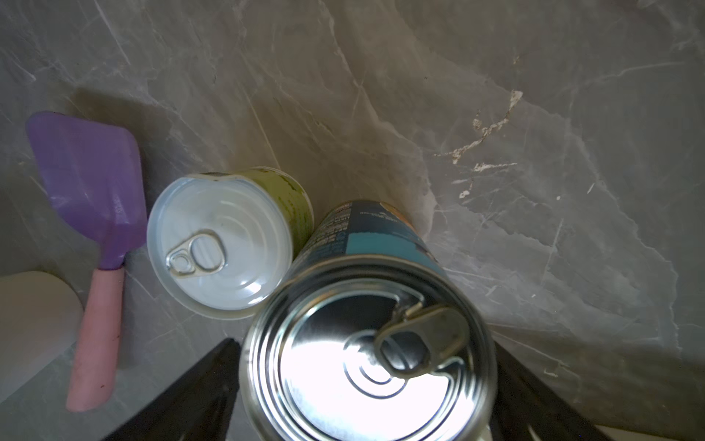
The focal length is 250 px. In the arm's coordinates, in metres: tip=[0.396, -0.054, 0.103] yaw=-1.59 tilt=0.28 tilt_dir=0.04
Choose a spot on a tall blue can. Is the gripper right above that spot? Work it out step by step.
Tall blue can: pixel (366, 343)
Spot straight below the gripper: (354, 353)
Offset right in the picture ≈ 0.004 m
Offset up in the picture ≈ 0.011 m
Picture right, in the arm's axes = (cos(yaw), sin(yaw)) = (cos(-1.59), sin(-1.59)) = (-0.019, -1.000)
Picture up, in the arm's axes = (-sin(yaw), cos(yaw)) = (1.000, -0.019)
Move = offset right * picture right + offset up * picture up = 0.004 * (-0.019, -1.000) + 0.011 * (1.000, -0.019) = (0.011, -0.004) m
Goal = tip + move = (0.396, -0.054) + (0.011, -0.004) = (0.407, -0.058) m
Length of the move = sqrt(0.011^2 + (-0.004)^2) = 0.012 m
Lined up (within 0.02 m)? 0.012 < 0.02, so yes
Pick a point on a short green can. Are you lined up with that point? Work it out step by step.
Short green can: pixel (219, 244)
Spot straight below the gripper: (354, 353)
Offset right in the picture ≈ -0.072 m
Offset up in the picture ≈ 0.029 m
Picture right, in the arm's axes = (cos(yaw), sin(yaw)) = (cos(-1.59), sin(-1.59)) = (-0.019, -1.000)
Picture up, in the arm's axes = (-sin(yaw), cos(yaw)) = (1.000, -0.019)
Move = offset right * picture right + offset up * picture up = -0.072 * (-0.019, -1.000) + 0.029 * (1.000, -0.019) = (0.030, 0.071) m
Goal = tip + move = (0.396, -0.054) + (0.030, 0.071) = (0.426, 0.017) m
Length of the move = sqrt(0.030^2 + 0.071^2) = 0.077 m
Lined up (within 0.02 m)? 0.077 >= 0.02, so no
